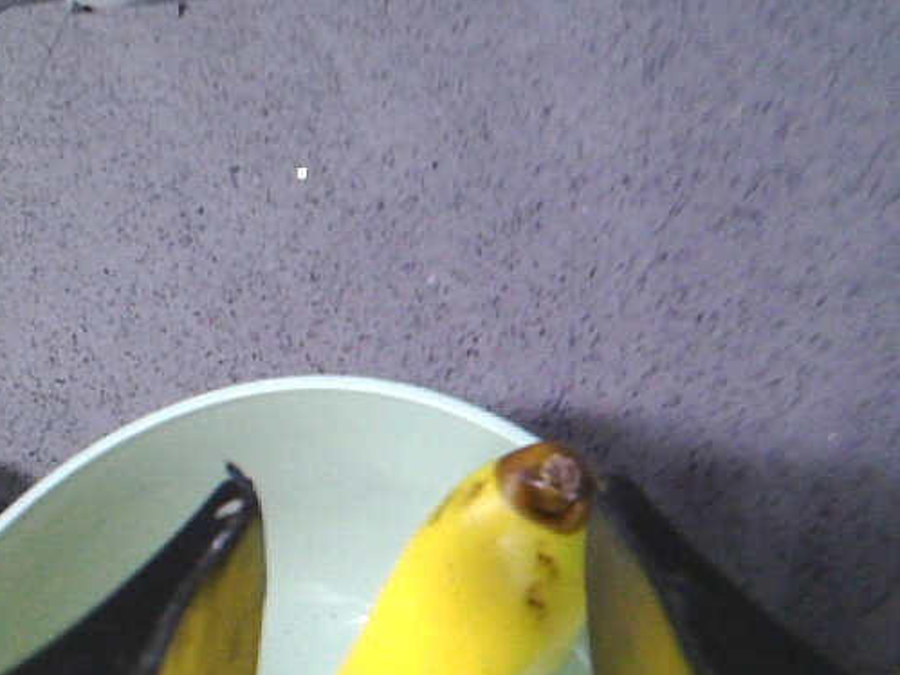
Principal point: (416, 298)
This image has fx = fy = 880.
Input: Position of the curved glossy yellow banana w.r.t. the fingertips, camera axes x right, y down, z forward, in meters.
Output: [0.010, 0.024, 0.041]
